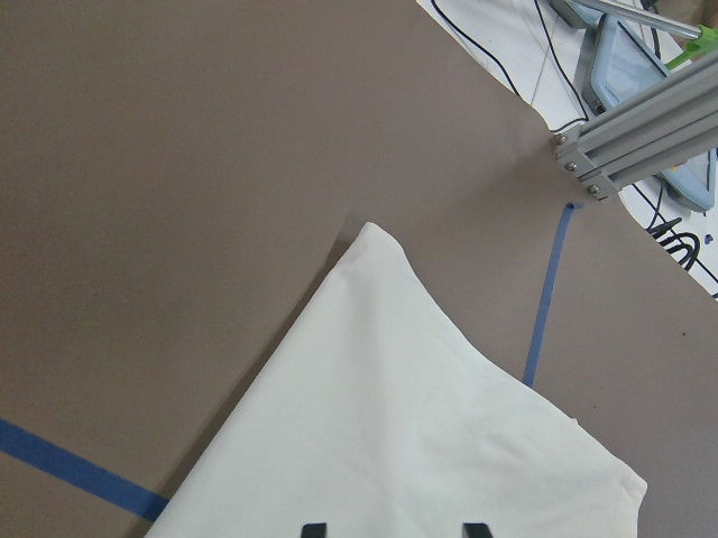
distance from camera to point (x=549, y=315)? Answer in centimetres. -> That's 40.3 centimetres.
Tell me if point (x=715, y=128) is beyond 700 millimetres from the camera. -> No
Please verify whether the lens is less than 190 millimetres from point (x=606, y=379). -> No
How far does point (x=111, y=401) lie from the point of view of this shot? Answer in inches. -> Its depth is about 8.9 inches.
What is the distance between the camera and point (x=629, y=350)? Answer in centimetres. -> The camera is 45.0 centimetres from point (x=629, y=350).
